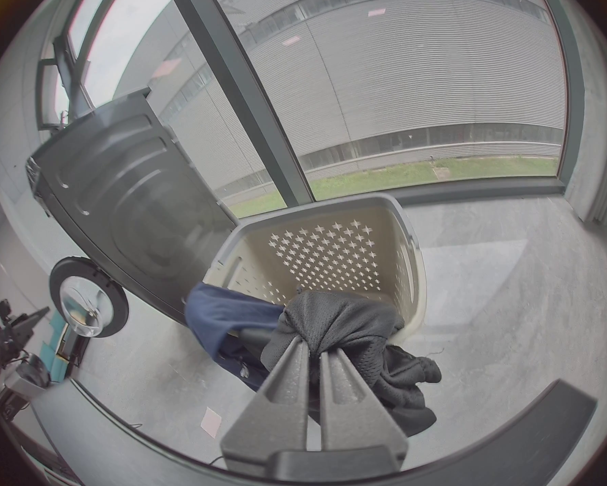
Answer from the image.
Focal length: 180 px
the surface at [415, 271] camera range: 18 cm
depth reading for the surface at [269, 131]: 63 cm
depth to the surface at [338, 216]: 35 cm
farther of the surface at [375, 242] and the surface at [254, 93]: the surface at [254, 93]
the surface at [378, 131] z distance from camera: 61 cm
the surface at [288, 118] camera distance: 66 cm
